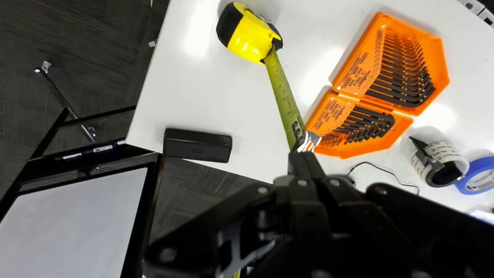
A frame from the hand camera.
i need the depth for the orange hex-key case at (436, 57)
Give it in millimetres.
approximately 454 millimetres
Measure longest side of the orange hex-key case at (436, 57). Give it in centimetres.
approximately 26.8 centimetres
